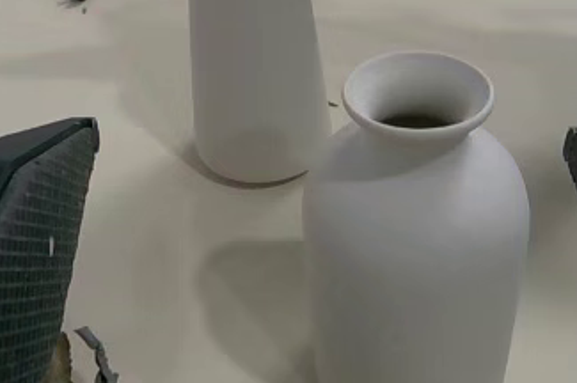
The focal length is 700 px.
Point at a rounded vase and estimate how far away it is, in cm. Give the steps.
Location: (418, 259)
Edge pixels: (307, 259), (525, 243)
Span in the image = sqrt((525 - 307)^2 + (259 - 243)^2) = 219 px
True span: about 7.1 cm
Distance from the camera = focal length * true span / span in the image = 700 * 7.1 / 219 = 22.7 cm
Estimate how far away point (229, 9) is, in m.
0.334
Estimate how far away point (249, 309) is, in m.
0.316
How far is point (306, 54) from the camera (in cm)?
35.5
